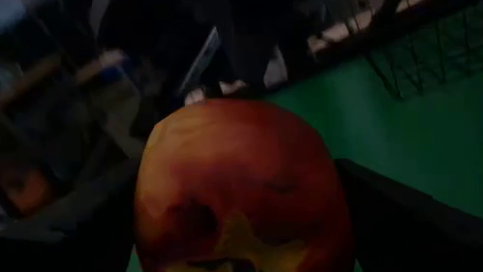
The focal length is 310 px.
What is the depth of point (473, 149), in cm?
32.8
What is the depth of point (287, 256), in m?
0.077
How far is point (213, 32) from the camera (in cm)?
22.0
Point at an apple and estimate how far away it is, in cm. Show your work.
Location: (242, 226)
Edge pixels: (135, 195), (343, 195)
Apparent span = 343 − 135 = 208 px
Physical span ≈ 5.6 cm
Depth = focal length × physical span ÷ apparent span = 310 × 5.6 ÷ 208 = 8.3 cm
